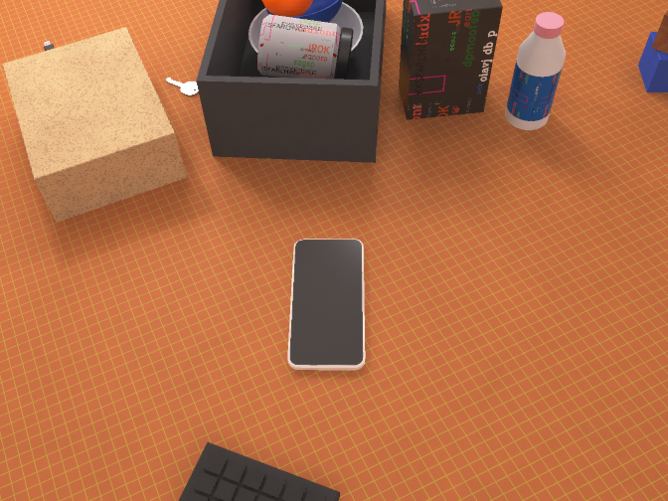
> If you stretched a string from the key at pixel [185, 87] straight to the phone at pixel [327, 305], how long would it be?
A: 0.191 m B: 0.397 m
B: 0.397 m
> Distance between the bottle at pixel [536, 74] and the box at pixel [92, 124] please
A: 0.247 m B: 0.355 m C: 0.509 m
C: 0.509 m
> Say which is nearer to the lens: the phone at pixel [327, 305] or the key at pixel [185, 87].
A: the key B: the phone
B: the phone
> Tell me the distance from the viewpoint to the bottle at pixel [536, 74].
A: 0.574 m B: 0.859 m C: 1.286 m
B: 0.859 m
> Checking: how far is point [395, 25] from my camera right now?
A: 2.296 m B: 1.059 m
B: 1.059 m
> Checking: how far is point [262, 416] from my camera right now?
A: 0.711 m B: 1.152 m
A: 0.711 m
